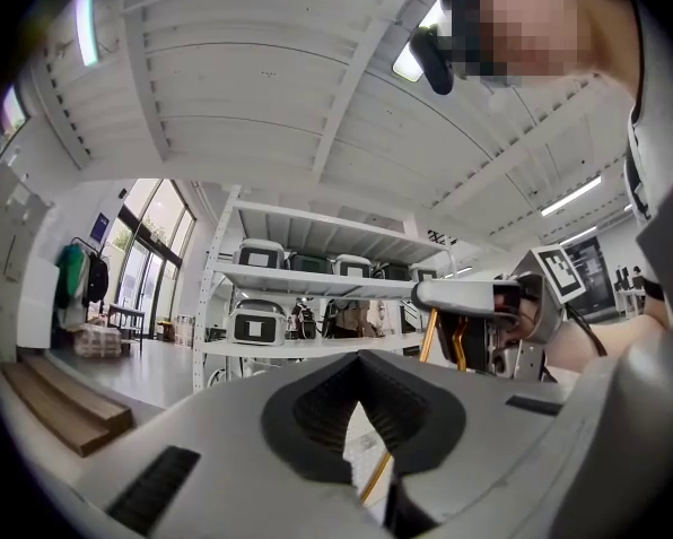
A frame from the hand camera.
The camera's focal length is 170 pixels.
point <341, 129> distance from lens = 1.35 meters
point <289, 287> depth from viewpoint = 1.25 meters
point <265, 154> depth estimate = 1.57 meters
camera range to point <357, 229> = 1.21 meters
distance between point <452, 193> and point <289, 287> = 2.52 meters
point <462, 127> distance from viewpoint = 1.14 meters
